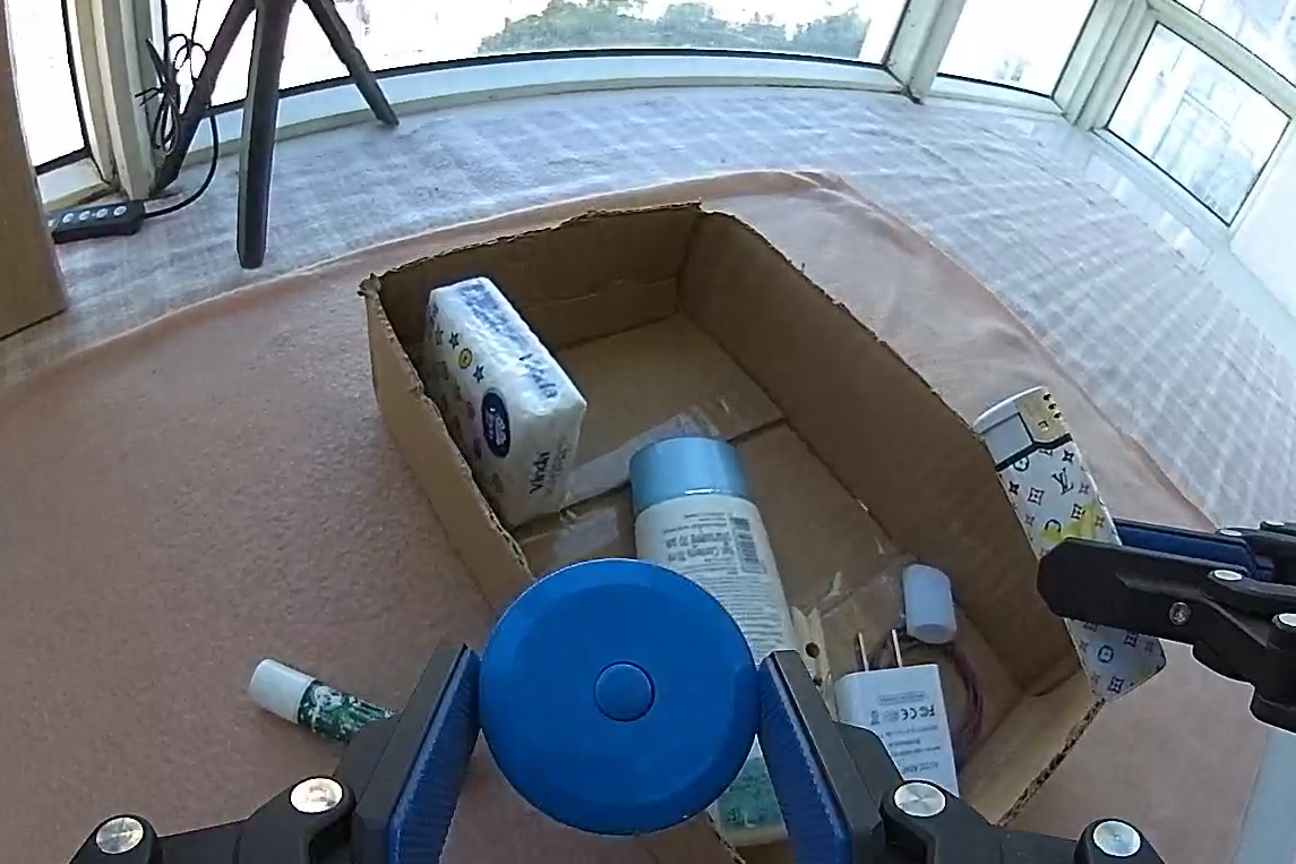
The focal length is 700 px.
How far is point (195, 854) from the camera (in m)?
0.07
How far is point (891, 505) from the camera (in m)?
0.28
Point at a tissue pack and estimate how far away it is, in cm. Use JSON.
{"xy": [503, 392], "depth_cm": 21.4}
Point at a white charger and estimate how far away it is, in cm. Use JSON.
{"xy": [899, 709], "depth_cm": 19.8}
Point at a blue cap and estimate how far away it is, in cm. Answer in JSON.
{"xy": [688, 470], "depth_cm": 24.6}
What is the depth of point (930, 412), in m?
0.25
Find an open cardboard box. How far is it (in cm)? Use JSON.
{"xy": [887, 364], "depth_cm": 26.2}
